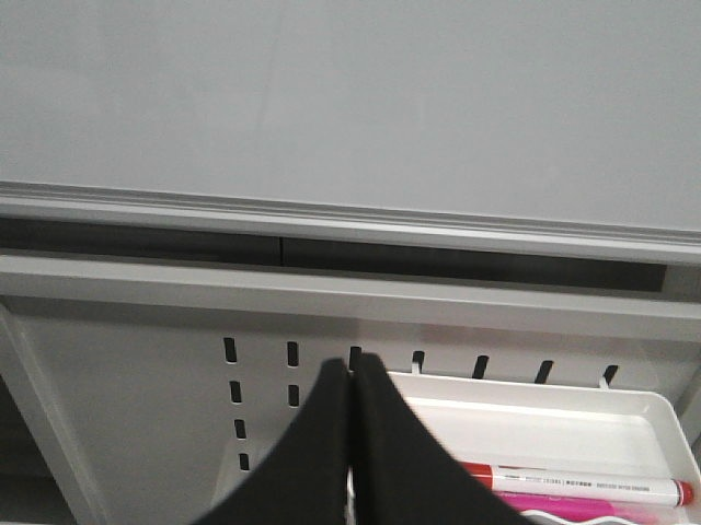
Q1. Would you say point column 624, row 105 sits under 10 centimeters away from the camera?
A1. Nope

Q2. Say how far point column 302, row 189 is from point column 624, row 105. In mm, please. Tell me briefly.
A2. The estimated distance from point column 624, row 105 to point column 302, row 189 is 147 millimeters.

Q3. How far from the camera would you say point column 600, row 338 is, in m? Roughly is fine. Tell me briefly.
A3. The range from the camera to point column 600, row 338 is 0.33 meters.

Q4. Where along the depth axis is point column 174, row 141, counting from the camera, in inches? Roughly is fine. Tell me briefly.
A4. The distance between the lens and point column 174, row 141 is 10 inches.

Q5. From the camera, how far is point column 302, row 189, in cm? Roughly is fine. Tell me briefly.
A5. The estimated depth of point column 302, row 189 from the camera is 26 centimeters.

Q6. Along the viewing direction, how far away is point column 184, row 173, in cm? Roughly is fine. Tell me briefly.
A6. Along the camera's viewing axis, point column 184, row 173 is 26 centimeters out.

